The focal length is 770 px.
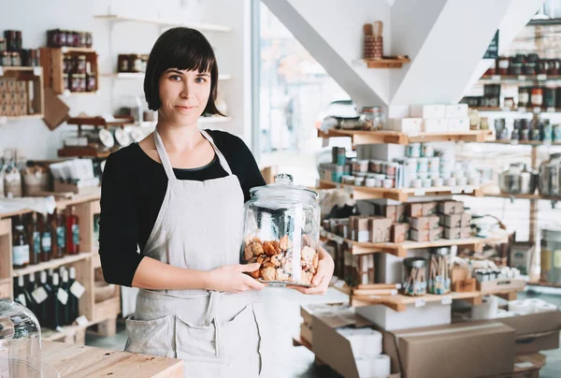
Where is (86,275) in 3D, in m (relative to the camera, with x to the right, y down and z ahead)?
(-1.33, 0.59, 5.30)

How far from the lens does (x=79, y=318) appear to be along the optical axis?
17.2 feet

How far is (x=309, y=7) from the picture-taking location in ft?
14.2

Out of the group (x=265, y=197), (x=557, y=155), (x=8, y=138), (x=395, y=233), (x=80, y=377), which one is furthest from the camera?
(x=557, y=155)

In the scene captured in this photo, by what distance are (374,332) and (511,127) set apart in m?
3.01

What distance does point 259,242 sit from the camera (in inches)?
84.6

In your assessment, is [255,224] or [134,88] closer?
[255,224]

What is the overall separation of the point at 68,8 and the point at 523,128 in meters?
3.86

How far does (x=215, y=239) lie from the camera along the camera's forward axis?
6.87 ft

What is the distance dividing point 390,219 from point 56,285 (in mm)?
2283

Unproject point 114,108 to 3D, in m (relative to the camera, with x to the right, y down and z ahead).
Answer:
(-1.38, -0.67, 6.44)

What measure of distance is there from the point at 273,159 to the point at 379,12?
146 inches

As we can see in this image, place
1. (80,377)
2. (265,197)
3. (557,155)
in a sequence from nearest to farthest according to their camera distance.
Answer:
(80,377)
(265,197)
(557,155)

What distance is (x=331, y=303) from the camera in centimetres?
514

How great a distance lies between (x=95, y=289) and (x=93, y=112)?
1.55m

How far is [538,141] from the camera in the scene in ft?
21.5

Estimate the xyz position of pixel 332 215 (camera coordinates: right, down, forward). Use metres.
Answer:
(0.33, 0.17, 4.98)

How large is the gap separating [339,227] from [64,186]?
6.33 ft

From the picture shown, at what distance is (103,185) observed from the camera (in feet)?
6.73

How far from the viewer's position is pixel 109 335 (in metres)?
5.49

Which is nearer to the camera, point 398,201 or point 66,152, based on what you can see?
point 398,201

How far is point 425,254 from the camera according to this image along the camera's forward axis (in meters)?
4.80

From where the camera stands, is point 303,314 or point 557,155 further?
point 557,155
